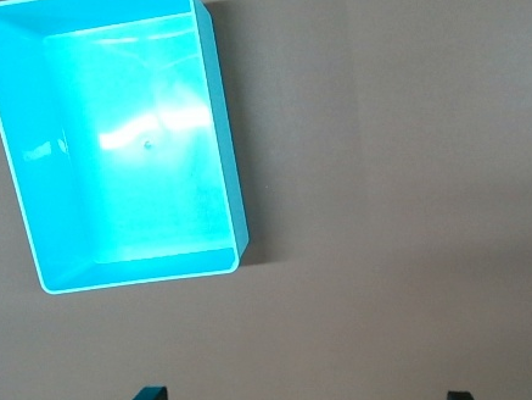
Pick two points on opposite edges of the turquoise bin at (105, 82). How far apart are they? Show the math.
Physical size ≈ 25.0 cm
Edges: (6, 155), (227, 117)
Size in pixels = sqrt((227 - 6)^2 + (155 - 117)^2) = 224 px
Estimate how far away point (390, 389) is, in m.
0.672
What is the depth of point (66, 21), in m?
0.554
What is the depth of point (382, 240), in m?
0.629
